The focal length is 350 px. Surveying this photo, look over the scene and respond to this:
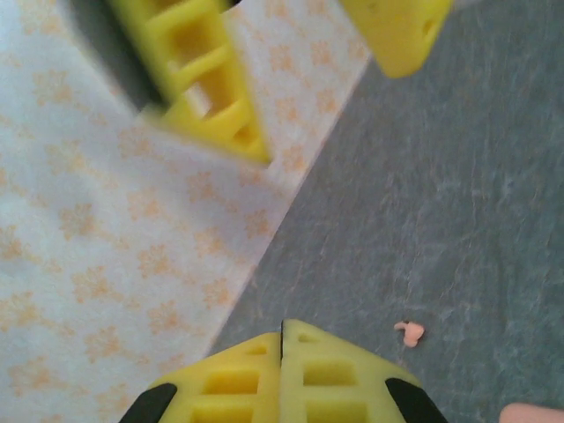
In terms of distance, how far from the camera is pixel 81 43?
0.491 m

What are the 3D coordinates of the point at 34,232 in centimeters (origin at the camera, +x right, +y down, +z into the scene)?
(-33.9, 2.8, 48.0)

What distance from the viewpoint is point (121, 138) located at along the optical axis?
0.525 meters

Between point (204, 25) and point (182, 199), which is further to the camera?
point (182, 199)

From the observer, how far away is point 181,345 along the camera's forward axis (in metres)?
0.584

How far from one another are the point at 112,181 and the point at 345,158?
0.376 m

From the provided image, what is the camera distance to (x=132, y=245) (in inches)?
21.27

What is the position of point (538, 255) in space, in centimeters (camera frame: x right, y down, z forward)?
(21.6, 3.6, 28.5)

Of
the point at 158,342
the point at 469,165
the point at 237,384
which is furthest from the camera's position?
the point at 158,342

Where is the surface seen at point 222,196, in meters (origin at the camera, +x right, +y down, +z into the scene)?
(-0.096, -0.027, 0.605)

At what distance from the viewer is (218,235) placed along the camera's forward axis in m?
0.605

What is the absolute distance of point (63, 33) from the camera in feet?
1.575

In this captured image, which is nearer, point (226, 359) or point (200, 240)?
point (226, 359)

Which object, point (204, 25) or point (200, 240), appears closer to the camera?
point (204, 25)

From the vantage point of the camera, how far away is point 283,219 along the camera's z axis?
0.643 metres

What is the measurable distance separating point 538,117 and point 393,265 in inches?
8.38

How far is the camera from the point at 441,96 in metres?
0.490

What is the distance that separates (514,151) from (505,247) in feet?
0.365

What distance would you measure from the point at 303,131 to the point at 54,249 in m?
0.464

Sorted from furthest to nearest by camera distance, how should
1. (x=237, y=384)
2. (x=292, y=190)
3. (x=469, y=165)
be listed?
(x=292, y=190)
(x=469, y=165)
(x=237, y=384)

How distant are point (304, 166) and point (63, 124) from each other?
0.406m

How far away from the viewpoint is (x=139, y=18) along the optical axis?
6.6 centimetres

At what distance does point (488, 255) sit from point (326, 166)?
1.154 ft
